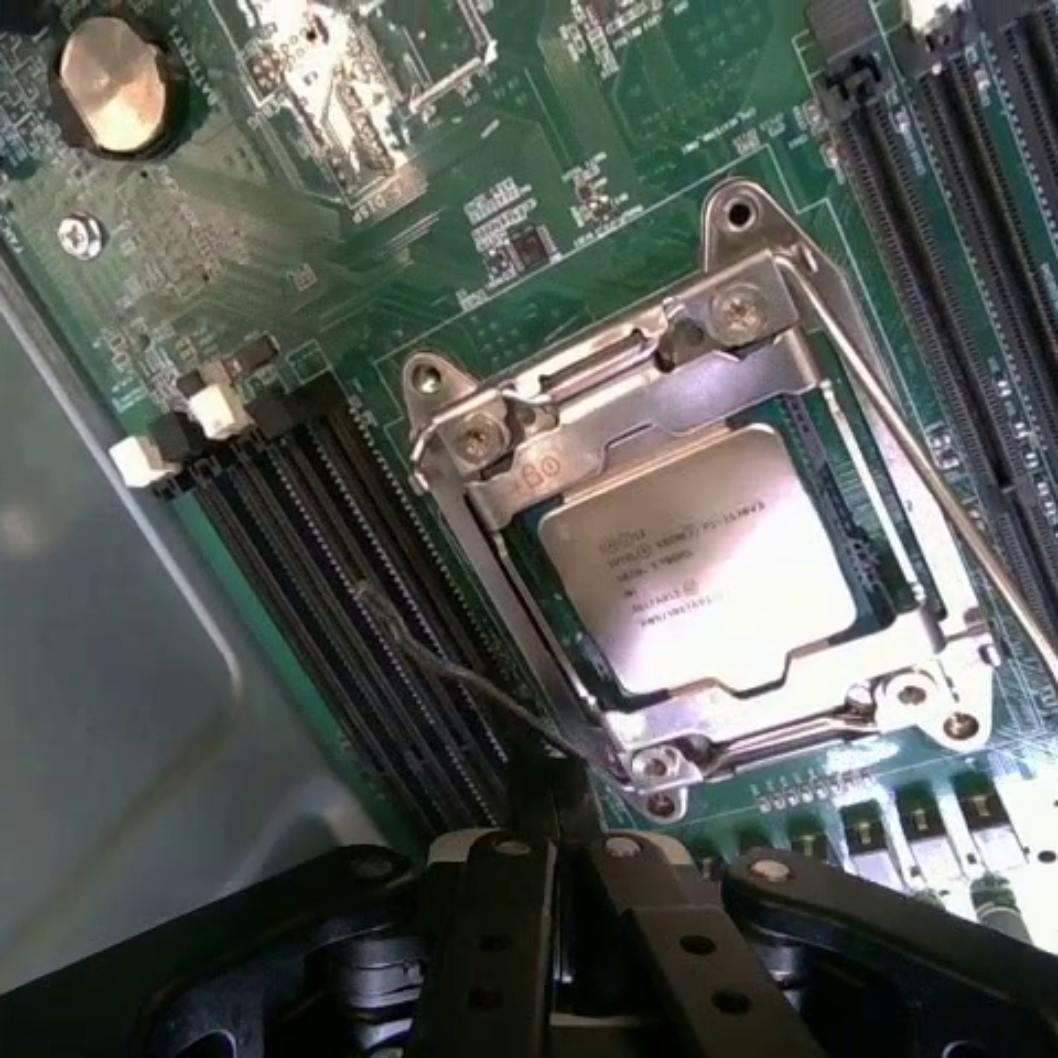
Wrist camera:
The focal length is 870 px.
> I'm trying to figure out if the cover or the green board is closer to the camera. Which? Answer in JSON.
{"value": "green board"}
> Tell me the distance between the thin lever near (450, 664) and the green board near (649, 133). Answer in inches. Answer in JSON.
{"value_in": 4}
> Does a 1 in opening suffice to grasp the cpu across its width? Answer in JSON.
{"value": false}
